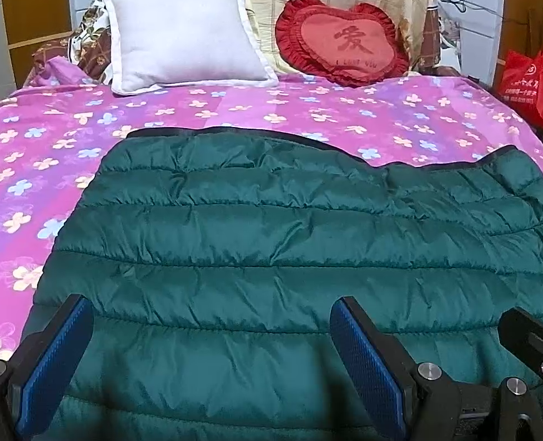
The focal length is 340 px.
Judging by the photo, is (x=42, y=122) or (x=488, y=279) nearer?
(x=488, y=279)

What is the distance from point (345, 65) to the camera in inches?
39.04

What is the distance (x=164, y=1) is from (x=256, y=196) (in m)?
0.856

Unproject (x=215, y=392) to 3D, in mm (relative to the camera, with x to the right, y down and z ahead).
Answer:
(-22, 75, 133)

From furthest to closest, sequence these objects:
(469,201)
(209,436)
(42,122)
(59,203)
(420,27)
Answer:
(420,27)
(42,122)
(59,203)
(469,201)
(209,436)

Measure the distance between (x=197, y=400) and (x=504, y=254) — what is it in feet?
0.759

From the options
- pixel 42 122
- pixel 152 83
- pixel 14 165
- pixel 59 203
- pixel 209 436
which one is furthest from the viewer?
pixel 152 83

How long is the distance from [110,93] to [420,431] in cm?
86.8

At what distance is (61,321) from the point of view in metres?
0.085

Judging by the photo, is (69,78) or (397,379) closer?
(397,379)

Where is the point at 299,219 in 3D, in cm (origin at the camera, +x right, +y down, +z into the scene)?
(1.6, 0.0, 19.8)

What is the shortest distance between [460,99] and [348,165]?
0.864 m

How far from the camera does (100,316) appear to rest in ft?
0.513

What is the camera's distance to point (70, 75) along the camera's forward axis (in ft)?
2.488

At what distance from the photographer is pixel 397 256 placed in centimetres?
18.6

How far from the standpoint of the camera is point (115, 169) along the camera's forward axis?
0.250m

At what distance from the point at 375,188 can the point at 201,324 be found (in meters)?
0.150

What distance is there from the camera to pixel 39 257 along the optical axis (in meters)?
0.286

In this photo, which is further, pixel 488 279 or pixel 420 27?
pixel 420 27

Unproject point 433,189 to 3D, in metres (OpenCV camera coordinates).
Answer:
(0.138, -0.025, 0.266)

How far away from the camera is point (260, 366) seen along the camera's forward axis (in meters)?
0.141

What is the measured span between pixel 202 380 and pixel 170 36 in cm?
84.7

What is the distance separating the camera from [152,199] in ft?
0.713
